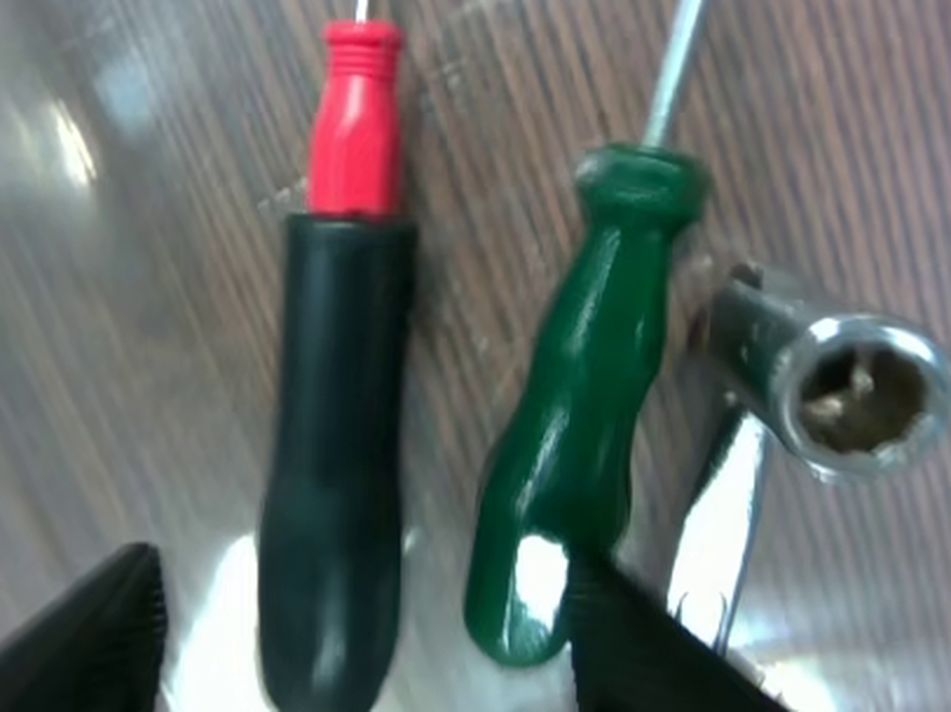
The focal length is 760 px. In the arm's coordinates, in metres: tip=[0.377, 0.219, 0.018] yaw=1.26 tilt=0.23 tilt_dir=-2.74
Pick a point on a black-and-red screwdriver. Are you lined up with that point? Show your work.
Black-and-red screwdriver: at (338, 450)
Where the gripper would land: (363, 585)
Gap right in the picture ≈ -0.004 m
Gap up in the picture ≈ 0.018 m
Picture right, in the arm's axes = (cos(yaw), sin(yaw)) = (cos(1.26), sin(1.26)) = (0.306, 0.952)
Picture up, in the arm's axes = (-sin(yaw), cos(yaw)) = (-0.952, 0.306)
Move = gap right * picture right + gap up * picture up = -0.004 * (0.306, 0.952) + 0.018 * (-0.952, 0.306) = (-0.018, 0.002) m
Goal = tip + move = (0.377, 0.219) + (-0.018, 0.002) = (0.359, 0.221) m
Length of the move = sqrt((-0.018)^2 + 0.002^2) = 0.018 m
Lined up (within 0.02 m)? 0.018 < 0.02, so yes
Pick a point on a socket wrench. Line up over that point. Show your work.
Socket wrench: at (830, 382)
Where the gripper would land: (363, 585)
Gap right in the picture ≈ 0.047 m
Gap up in the picture ≈ 0.032 m
Picture right, in the arm's axes = (cos(yaw), sin(yaw)) = (cos(1.26), sin(1.26)) = (0.306, 0.952)
Picture up, in the arm's axes = (-sin(yaw), cos(yaw)) = (-0.952, 0.306)
Move = gap right * picture right + gap up * picture up = 0.047 * (0.306, 0.952) + 0.032 * (-0.952, 0.306) = (-0.016, 0.055) m
Goal = tip + move = (0.377, 0.219) + (-0.016, 0.055) = (0.361, 0.274) m
Length of the move = sqrt((-0.016)^2 + 0.055^2) = 0.057 m
Lined up to begin with (within 0.02 m)? 0.057 >= 0.02, so no
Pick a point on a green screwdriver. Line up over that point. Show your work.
Green screwdriver: at (572, 476)
Where the gripper would land: (363, 585)
Gap right in the picture ≈ 0.025 m
Gap up in the picture ≈ 0.014 m
Picture right, in the arm's axes = (cos(yaw), sin(yaw)) = (cos(1.26), sin(1.26)) = (0.306, 0.952)
Picture up, in the arm's axes = (-sin(yaw), cos(yaw)) = (-0.952, 0.306)
Move = gap right * picture right + gap up * picture up = 0.025 * (0.306, 0.952) + 0.014 * (-0.952, 0.306) = (-0.006, 0.028) m
Goal = tip + move = (0.377, 0.219) + (-0.006, 0.028) = (0.371, 0.247) m
Length of the move = sqrt((-0.006)^2 + 0.028^2) = 0.029 m
Lined up to begin with (within 0.02 m)? 0.029 >= 0.02, so no
